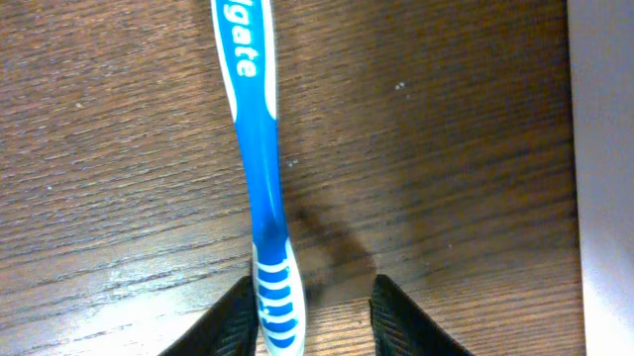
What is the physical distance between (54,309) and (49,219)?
3.0 centimetres

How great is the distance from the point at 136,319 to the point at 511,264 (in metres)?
0.119

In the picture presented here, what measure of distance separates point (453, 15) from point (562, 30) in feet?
0.098

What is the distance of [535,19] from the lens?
0.276 ft

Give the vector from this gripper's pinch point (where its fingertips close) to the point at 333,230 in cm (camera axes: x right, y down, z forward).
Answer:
(0.6, -1.8, 0.0)

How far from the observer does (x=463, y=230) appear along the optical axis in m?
0.096

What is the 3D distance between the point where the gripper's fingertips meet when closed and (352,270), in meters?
0.013

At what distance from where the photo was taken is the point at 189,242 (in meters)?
0.096

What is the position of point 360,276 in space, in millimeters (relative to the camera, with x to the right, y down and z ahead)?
(13, 30, 99)

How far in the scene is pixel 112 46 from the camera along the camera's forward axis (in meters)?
0.084

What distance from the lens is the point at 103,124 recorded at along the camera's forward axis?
0.088 metres

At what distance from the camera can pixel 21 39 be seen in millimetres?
84

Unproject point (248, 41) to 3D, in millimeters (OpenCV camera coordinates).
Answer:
(-17, -34, 78)

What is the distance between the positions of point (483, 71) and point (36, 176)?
0.129 m

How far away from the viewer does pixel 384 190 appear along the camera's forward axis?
9.3cm

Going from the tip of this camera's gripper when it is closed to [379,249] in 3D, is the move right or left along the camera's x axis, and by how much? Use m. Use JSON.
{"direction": "right", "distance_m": 0.020}

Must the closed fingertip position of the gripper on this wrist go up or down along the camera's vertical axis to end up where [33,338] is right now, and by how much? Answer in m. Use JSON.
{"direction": "down", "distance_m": 0.017}

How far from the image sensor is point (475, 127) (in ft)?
0.294

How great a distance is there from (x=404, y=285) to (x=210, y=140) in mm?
72

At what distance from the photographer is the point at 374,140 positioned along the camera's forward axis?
9.0 cm

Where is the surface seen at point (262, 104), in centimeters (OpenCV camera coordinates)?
(-1.4, -1.9, 8.2)

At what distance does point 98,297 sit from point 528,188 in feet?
0.440
